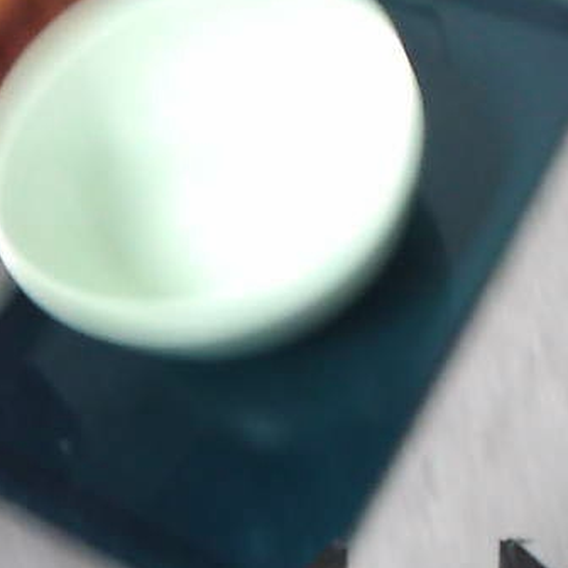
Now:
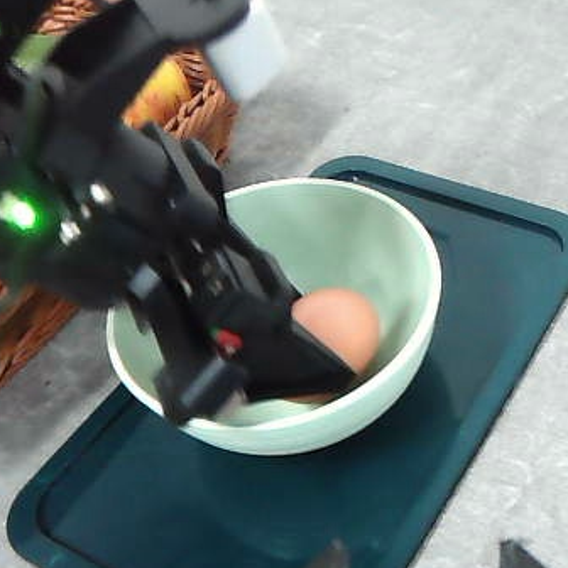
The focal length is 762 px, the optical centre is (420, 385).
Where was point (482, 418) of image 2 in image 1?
[479, 268]
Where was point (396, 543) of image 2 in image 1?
[379, 429]
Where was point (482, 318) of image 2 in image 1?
[477, 137]
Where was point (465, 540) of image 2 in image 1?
[461, 419]
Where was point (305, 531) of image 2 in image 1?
[270, 417]
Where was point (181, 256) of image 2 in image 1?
moved
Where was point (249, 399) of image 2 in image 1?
moved
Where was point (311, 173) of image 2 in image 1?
out of view
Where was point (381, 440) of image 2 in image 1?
[356, 301]
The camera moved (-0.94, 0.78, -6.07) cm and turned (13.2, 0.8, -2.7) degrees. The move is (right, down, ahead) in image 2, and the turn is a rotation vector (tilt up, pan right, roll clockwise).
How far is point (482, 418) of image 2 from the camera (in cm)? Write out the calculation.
In image 1: (479, 268)
Lens distortion: small
Corrected for the turn = (479, 268) rotated by (-13.2, -0.8, 2.7) degrees = (469, 447)
Parallax in y = 447 − 418 = 29 px
Pixels from centre = 447 − 385 = 62 px
Depth = (focal length × move down − pixels from centre × move ahead) ÷ parallax = (762 × 0.78 − 62 × (-6.07)) ÷ 29 = (594.36 − (-376.34)) ÷ 29 = 970.7 ÷ 29 = 33.5 cm
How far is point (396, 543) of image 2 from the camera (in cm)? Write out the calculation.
In image 1: (379, 429)
Lens distortion: small
Corrected for the turn = (379, 429) rotated by (-13.2, -0.8, 2.7) degrees = (360, 608)
Parallax in y = 608 − 543 = 65 px
Pixels from centre = 608 − 385 = 223 px
Depth = (focal length × move down − pixels from centre × move ahead) ÷ parallax = (762 × 0.78 − 223 × (-6.07)) ÷ 65 = (594.36 − (-1353.61)) ÷ 65 = 1947.97 ÷ 65 = 30.0 cm
